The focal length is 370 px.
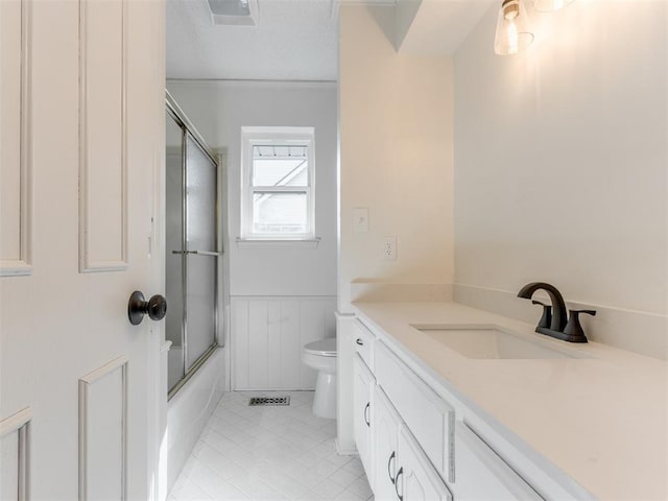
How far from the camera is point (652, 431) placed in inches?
18.1

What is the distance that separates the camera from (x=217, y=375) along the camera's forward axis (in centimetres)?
259

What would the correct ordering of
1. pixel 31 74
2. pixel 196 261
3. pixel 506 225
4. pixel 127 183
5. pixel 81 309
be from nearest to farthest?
pixel 31 74, pixel 81 309, pixel 127 183, pixel 506 225, pixel 196 261

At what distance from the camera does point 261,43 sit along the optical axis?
90.8 inches

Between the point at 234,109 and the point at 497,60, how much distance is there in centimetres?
197

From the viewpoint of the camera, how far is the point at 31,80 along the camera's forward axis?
479 millimetres

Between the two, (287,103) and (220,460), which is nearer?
(220,460)

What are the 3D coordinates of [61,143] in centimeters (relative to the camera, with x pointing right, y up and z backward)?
(-39, 15, -54)

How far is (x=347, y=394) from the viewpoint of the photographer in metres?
1.89

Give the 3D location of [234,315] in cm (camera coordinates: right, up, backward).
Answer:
(-76, -50, -284)

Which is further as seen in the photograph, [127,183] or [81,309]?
[127,183]

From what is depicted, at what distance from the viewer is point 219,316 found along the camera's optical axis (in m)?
2.82

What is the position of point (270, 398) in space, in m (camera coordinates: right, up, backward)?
(-0.45, -1.06, -2.68)

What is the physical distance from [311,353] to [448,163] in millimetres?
1373

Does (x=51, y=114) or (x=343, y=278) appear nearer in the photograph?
(x=51, y=114)

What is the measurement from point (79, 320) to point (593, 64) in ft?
4.28

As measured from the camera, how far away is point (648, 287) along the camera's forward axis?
83cm

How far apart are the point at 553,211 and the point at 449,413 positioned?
77 centimetres

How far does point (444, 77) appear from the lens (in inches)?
74.6

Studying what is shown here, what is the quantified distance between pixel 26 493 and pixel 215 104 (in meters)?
2.79

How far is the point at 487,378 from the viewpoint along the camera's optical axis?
2.15ft

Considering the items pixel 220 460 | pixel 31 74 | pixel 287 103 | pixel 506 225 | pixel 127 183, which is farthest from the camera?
pixel 287 103

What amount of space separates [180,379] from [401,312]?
133 centimetres
